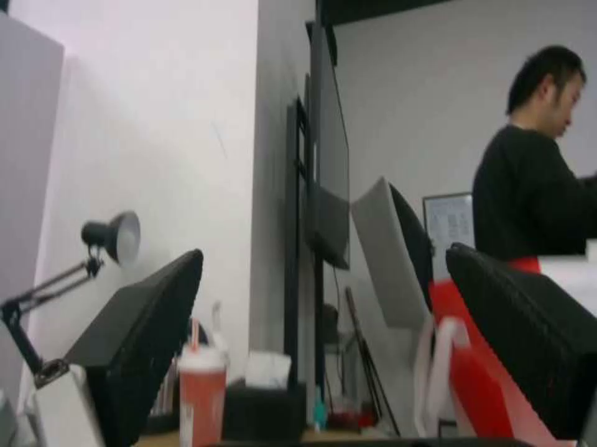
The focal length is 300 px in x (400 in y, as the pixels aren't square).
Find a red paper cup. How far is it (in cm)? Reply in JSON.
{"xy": [202, 367], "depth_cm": 49.1}
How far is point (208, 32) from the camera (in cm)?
108.8
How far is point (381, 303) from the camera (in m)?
2.110
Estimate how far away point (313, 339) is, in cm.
149.2
